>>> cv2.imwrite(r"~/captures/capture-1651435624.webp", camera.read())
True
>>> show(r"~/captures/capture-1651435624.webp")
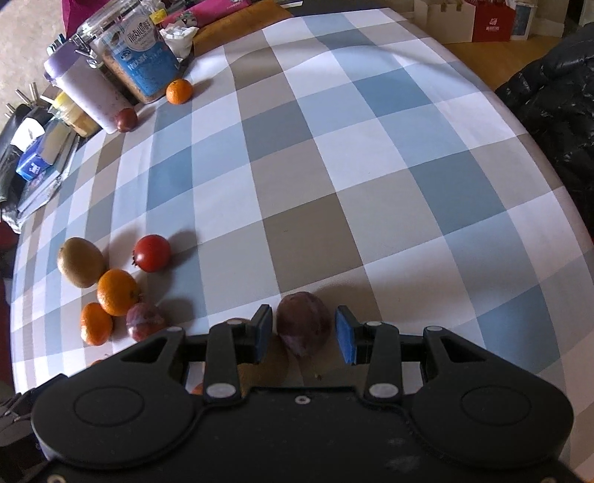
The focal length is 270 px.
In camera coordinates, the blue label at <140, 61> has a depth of 27.9 cm.
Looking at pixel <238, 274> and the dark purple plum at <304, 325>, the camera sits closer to the dark purple plum at <304, 325>.
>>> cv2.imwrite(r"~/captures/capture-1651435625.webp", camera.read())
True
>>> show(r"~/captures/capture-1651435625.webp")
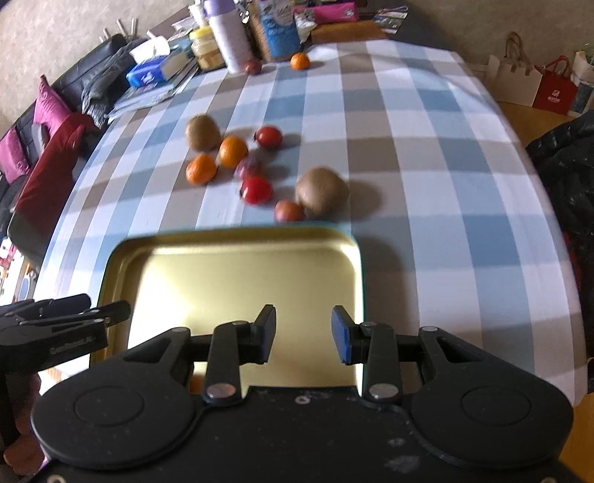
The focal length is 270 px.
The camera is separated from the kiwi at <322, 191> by 27.3 cm.
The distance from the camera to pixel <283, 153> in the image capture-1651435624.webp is 24.7 cm.
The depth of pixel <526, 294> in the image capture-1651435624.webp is 15.5 cm.
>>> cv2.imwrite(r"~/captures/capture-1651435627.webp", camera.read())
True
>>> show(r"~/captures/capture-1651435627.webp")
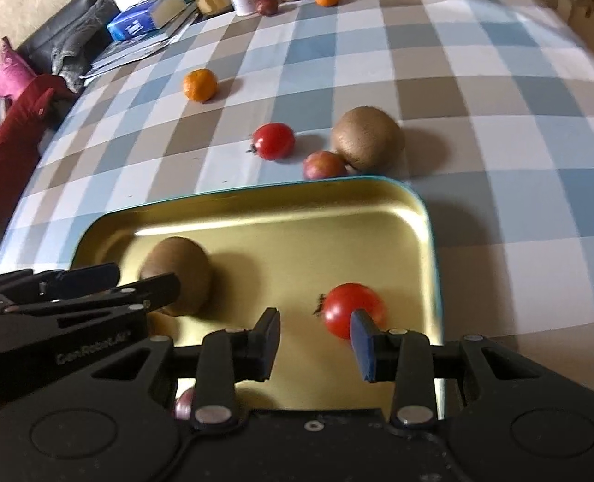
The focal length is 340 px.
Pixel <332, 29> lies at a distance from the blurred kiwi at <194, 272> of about 36.7 cm.
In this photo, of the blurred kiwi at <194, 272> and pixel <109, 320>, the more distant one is the blurred kiwi at <194, 272>.
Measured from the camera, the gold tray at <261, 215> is 26.9 cm away.
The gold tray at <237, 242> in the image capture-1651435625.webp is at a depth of 30.0 cm.
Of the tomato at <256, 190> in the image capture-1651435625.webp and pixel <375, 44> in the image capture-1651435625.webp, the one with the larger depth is pixel <375, 44> in the image capture-1651435625.webp.
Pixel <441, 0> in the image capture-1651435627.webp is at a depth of 37.4 cm.
